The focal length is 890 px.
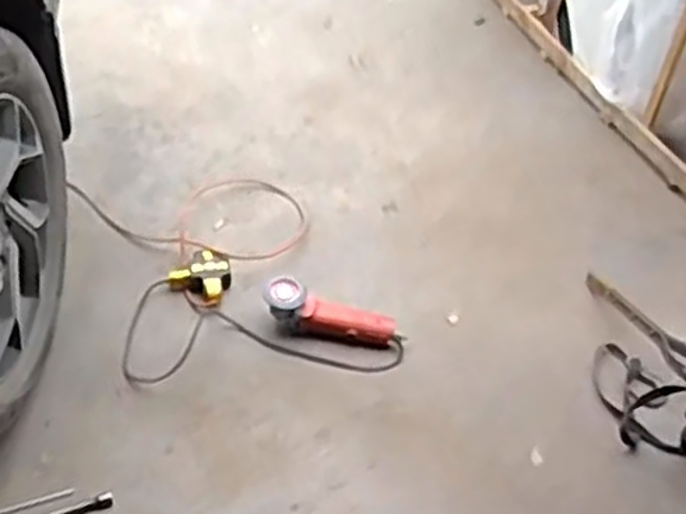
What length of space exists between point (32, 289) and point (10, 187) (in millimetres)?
214

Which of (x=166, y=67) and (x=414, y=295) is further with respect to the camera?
(x=166, y=67)

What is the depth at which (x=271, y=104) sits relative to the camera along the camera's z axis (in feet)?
7.52

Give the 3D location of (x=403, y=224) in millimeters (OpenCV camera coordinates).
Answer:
(139, -76, 2064)

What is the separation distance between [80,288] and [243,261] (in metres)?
0.36

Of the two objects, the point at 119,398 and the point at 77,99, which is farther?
the point at 77,99

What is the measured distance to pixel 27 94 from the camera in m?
1.49

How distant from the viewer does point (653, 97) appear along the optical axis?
230.6cm

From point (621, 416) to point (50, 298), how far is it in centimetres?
114.2

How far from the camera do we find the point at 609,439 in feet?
5.68

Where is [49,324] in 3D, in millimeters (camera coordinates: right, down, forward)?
(-560, 129, 1686)

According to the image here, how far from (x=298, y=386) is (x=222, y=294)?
0.26 m

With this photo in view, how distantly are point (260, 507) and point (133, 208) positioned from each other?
0.88 metres

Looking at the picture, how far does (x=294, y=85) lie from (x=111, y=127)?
1.583ft

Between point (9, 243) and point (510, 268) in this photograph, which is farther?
point (510, 268)

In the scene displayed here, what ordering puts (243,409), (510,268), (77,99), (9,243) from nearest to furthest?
(9,243), (243,409), (510,268), (77,99)

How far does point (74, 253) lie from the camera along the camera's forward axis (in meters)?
1.79

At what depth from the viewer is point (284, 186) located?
2.10 meters

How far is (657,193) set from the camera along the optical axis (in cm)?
224.4

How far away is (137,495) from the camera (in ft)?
5.08

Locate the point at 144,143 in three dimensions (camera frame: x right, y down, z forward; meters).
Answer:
(-0.489, -0.281, 2.182)

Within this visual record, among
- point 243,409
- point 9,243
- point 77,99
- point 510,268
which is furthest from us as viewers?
point 77,99

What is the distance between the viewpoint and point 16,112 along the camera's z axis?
4.831 feet
